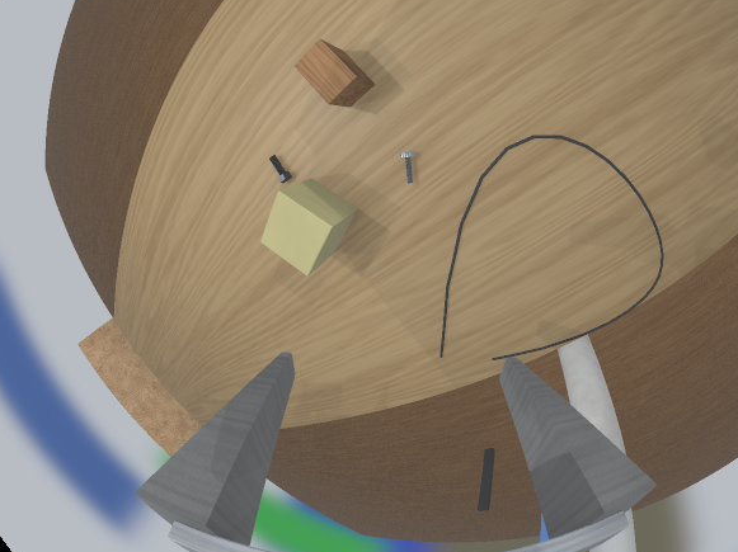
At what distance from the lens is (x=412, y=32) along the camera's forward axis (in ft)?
0.586

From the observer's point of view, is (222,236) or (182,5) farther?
(182,5)

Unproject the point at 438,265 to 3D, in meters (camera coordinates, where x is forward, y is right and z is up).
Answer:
(0.271, 0.066, 0.010)

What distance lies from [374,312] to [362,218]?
0.353 feet

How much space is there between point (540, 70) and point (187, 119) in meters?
0.395

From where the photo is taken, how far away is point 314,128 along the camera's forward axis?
0.812ft

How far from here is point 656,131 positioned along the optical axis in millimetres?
138

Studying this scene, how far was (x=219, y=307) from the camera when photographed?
42.9 cm

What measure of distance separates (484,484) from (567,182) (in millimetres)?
1825

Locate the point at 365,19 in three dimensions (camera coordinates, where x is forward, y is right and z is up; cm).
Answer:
(18.3, -0.6, 22.1)

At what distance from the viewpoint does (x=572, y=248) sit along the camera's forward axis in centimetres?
21.6

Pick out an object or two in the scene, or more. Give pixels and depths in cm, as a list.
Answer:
- block (333, 74): 17.9 cm
- cube (306, 225): 23.1 cm
- bolt (408, 165): 22.9 cm

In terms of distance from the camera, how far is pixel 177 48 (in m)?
0.993

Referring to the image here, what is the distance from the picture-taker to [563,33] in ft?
0.444

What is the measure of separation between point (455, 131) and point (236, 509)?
259 millimetres

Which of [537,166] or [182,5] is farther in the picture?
[182,5]

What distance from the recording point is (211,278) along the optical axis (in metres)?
0.402
